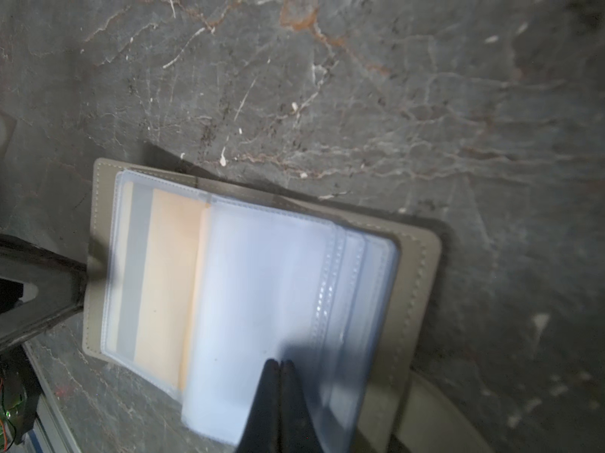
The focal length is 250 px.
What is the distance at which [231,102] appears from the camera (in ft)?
0.369

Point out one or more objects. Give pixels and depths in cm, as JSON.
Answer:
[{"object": "flat grey folding card holder", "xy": [417, 282], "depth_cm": 8.2}, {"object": "light blue sleeve pages", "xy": [266, 274], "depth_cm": 9.3}, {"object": "gold-orange plastic credit card", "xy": [168, 282], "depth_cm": 11.3}]

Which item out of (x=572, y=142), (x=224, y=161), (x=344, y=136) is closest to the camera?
(x=572, y=142)

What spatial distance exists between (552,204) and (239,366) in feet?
0.358

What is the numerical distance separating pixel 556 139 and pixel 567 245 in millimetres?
25

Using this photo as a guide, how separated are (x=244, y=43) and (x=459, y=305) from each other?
0.123m

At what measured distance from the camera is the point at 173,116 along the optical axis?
12.9 cm

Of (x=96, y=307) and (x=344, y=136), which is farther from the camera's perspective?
(x=96, y=307)

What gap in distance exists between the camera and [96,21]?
15.9 cm

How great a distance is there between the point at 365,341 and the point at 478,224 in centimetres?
4.7

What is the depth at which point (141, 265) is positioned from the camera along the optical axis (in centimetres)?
11.7

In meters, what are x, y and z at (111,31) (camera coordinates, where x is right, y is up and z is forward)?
(-0.122, 0.116, 0.152)

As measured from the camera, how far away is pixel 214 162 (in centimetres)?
11.8

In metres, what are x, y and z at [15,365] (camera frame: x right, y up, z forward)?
(-0.274, -0.124, 0.219)

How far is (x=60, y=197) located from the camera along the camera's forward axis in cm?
18.9

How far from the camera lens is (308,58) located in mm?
96

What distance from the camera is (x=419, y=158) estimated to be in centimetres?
8.2

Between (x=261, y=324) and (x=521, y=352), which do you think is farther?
(x=261, y=324)
